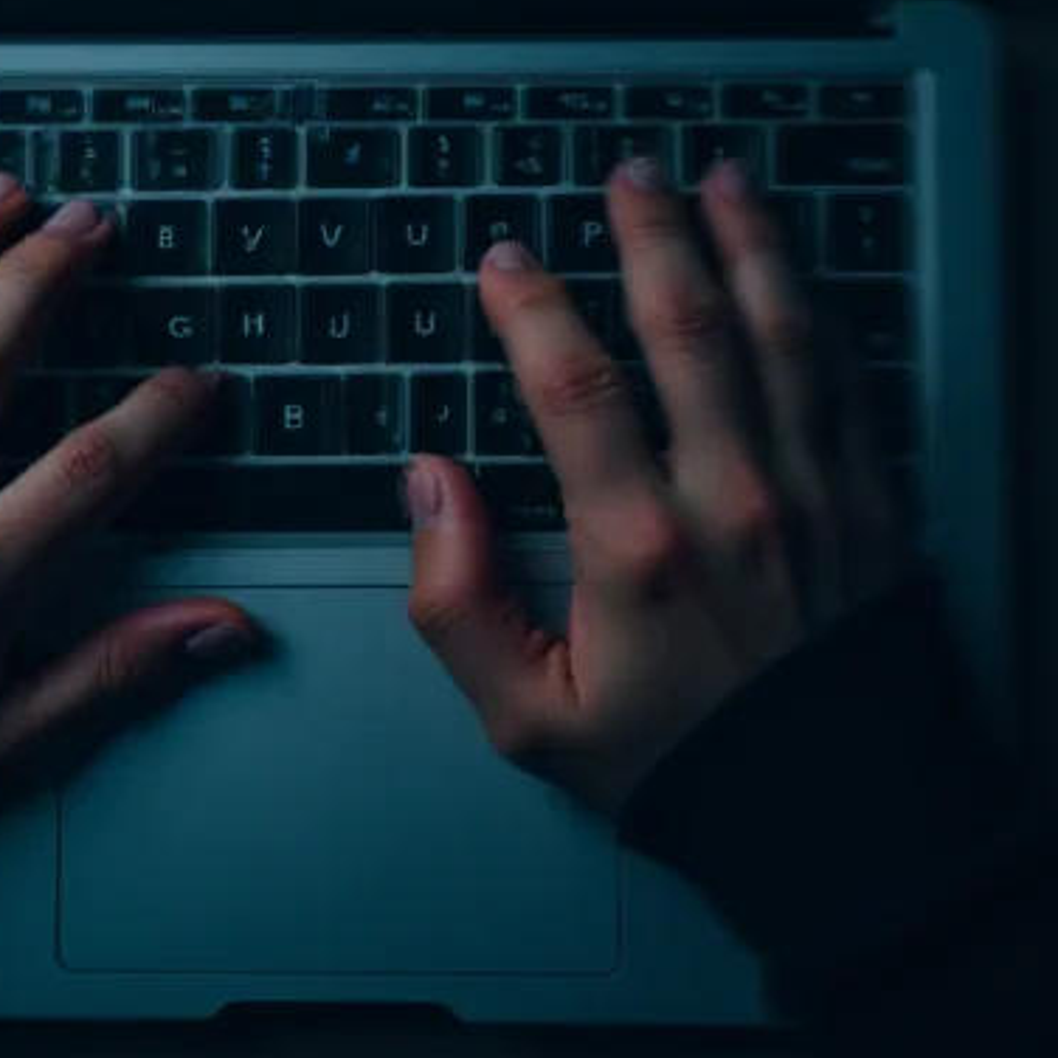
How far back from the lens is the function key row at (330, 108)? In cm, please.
~47.0 centimeters.

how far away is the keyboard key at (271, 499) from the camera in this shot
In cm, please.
~45.7 centimeters.

